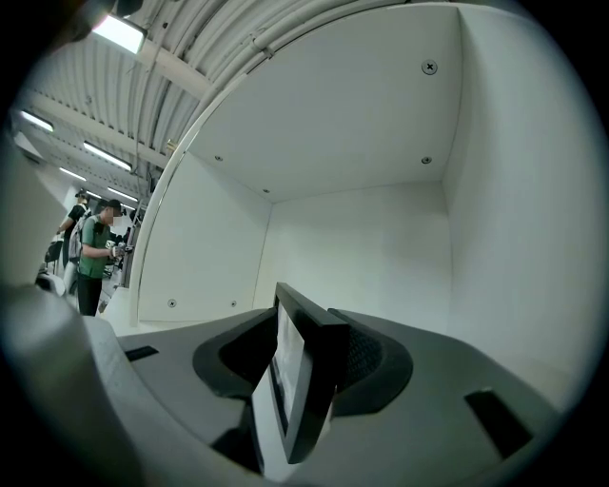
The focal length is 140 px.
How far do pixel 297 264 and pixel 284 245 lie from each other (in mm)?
58

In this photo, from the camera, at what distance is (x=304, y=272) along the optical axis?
27.6 cm

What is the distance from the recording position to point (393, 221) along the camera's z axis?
0.212 m

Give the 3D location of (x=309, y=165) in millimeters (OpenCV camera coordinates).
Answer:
(7, -122, 219)

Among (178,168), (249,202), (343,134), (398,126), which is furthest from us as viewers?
(249,202)

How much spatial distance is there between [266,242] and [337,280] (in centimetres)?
20.0

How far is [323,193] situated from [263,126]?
0.569 feet

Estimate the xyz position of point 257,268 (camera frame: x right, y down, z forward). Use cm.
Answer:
(-11.8, 7.0, 33.9)

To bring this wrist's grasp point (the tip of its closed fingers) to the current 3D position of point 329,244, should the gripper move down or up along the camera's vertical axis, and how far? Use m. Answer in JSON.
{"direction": "up", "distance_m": 0.044}

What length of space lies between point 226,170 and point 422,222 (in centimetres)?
36.4

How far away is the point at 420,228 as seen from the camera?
0.612 ft

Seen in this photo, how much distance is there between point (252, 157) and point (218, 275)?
9.03 inches

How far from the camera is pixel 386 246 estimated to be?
0.209 meters

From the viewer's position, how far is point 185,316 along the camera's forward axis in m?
0.194

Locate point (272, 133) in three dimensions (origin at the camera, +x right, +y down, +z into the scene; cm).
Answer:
(-4.5, -14.5, 16.7)

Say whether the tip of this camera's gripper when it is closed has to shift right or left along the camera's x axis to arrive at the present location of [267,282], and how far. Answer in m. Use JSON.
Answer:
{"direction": "left", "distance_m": 0.080}

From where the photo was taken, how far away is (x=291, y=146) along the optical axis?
0.615 ft

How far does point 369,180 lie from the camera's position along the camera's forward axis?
0.744ft

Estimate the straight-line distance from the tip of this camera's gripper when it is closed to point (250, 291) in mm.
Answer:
257

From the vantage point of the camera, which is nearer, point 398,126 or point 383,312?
point 398,126

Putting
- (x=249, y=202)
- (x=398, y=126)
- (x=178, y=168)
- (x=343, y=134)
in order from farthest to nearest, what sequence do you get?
(x=249, y=202) > (x=178, y=168) > (x=343, y=134) > (x=398, y=126)

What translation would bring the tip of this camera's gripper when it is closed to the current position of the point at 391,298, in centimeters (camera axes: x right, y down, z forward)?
(13.4, 3.3, 8.0)

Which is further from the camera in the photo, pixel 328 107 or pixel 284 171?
pixel 284 171

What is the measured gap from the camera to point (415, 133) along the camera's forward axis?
12.2 centimetres

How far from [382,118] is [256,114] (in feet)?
0.484

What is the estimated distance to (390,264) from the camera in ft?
0.654

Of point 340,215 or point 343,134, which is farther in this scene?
point 340,215
